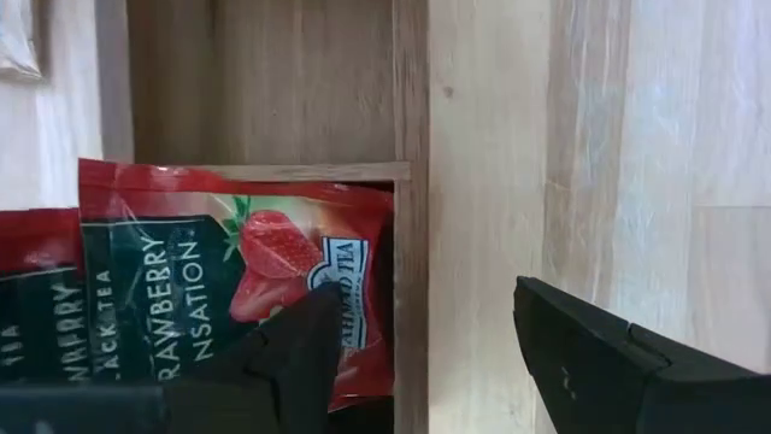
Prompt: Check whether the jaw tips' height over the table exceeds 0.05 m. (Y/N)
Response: N.

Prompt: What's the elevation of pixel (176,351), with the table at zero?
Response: 0.054 m.

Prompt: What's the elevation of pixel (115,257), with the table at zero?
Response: 0.056 m.

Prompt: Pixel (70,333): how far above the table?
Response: 0.062 m.

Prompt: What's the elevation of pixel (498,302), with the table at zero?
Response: 0.000 m.

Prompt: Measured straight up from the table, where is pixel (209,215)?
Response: 0.046 m.

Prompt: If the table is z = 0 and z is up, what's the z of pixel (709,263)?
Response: 0.000 m.

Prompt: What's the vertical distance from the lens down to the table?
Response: 0.131 m.

